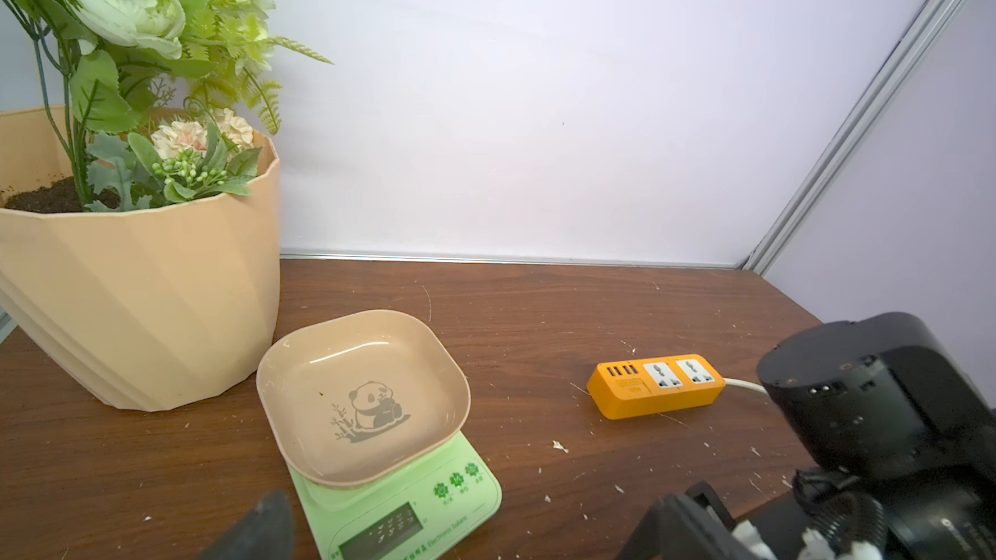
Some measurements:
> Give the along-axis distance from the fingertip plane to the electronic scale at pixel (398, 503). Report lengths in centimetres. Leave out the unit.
11.5
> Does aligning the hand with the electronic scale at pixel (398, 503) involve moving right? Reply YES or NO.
NO
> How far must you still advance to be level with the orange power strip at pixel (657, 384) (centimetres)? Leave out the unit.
26.1
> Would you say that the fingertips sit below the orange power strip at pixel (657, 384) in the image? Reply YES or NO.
YES
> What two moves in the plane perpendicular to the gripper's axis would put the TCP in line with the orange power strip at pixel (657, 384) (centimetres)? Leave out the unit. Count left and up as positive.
(-20.4, -18.7)
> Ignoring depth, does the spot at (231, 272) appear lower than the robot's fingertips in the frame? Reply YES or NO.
NO
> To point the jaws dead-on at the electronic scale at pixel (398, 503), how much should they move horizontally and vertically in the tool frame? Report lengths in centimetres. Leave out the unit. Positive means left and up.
(5.2, -16.5)
